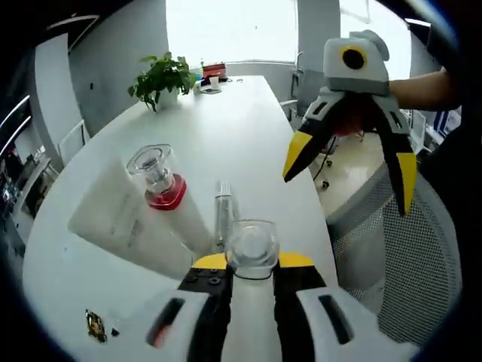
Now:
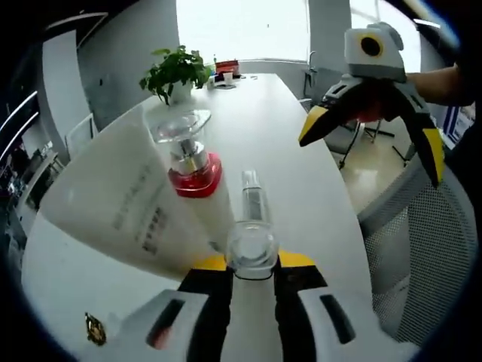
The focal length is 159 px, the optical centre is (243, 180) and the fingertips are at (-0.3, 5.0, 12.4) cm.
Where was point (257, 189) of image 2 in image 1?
[227, 197]
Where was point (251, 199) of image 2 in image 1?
[222, 206]
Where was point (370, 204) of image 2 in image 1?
[339, 208]
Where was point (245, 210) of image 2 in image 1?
[217, 215]
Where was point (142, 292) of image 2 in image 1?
[137, 289]
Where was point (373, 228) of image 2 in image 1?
[344, 230]
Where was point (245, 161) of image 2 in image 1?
[226, 167]
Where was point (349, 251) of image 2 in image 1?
[315, 252]
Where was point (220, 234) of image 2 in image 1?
[190, 238]
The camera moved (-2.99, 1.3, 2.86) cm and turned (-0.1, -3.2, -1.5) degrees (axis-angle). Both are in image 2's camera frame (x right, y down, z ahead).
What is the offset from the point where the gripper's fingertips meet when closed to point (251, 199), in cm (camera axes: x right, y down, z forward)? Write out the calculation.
Match in image 1: (222, 206)
Lens distortion: small
Corrected for the turn = (222, 206) rotated by (0.1, 3.2, 1.5) degrees = (230, 205)
Shift in x = 230 - 251 = -21 px
Pixels from centre = 230 - 243 = -13 px
Depth = (focal length · move right - pixels from centre · move ahead) / shift = (159 · (-2.99) - (-13) · 2.86) / (-21) = (-475.41 - (-37.18)) / (-21) = -438.23 / (-21) = 20.9 cm
Right of the camera = (x - centre x) · depth / focal length = (251 - 243) · 20.9 / 159 = 1.1 cm
Down from the camera = (y - centre y) · depth / focal length = (199 - 180) · 20.9 / 159 = 2.5 cm
Offset = (right, down, depth) - fingertips = (1.1, 2.5, 20.9) - (-0.3, 5.0, 12.4) = (1.4, -2.5, 8.5) cm
Between the fingers? no
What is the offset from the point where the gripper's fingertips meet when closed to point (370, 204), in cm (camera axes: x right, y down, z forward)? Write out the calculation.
Match in image 1: (339, 208)
Lens distortion: too large to triangulate
Depth ≈ 19.8 cm
Right of the camera ≈ 20.9 cm
Down from the camera ≈ 4.1 cm
Offset = (right, down, depth) - fingertips = (20.9, 4.1, 19.8) - (-0.3, 5.0, 12.4) = (21.2, -0.9, 7.4) cm
Between the fingers? no
